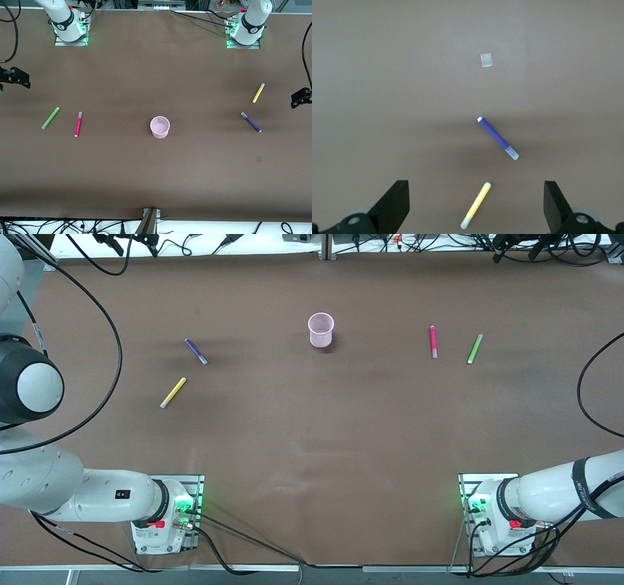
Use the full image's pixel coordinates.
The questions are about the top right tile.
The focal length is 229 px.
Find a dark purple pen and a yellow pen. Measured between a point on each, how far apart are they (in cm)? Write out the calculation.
Dark purple pen: pixel (497, 138), depth ≈ 53.6 cm
Yellow pen: pixel (476, 204), depth ≈ 55.1 cm
Offset in the image plane ≈ 17.1 cm
Depth offset = 55.1 - 53.6 = 1.5 cm
Straight-line distance = √(offset in the image plane² + depth offset²) = √(17.1² + 1.5²) = 17.2 cm
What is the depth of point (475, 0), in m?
0.52
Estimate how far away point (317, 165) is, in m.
0.56
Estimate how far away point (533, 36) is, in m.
0.52
